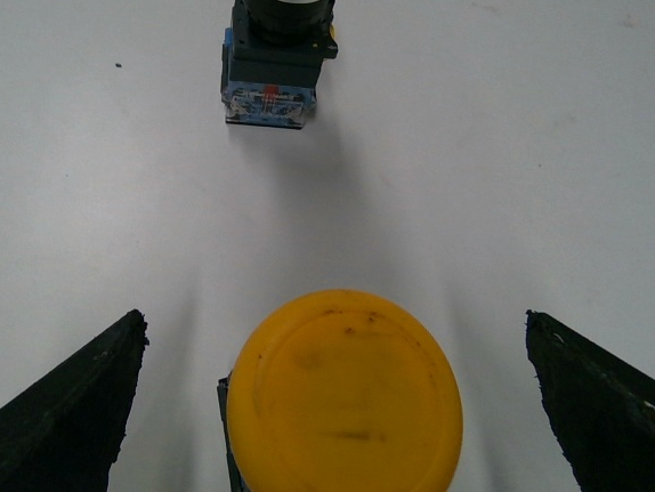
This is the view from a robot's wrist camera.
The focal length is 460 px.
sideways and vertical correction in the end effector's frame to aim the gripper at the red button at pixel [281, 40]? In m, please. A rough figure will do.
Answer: To line the gripper up with the red button at pixel [281, 40] in its own frame, it should move 0.01 metres left and 0.05 metres up.
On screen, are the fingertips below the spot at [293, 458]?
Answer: No.
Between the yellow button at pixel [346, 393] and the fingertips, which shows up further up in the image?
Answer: In the image, the fingertips appear further up.
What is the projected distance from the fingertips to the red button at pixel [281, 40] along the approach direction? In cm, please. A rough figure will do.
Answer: 8 centimetres or so.
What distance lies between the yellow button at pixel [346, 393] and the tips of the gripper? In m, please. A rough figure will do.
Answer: That's about 0.03 metres.
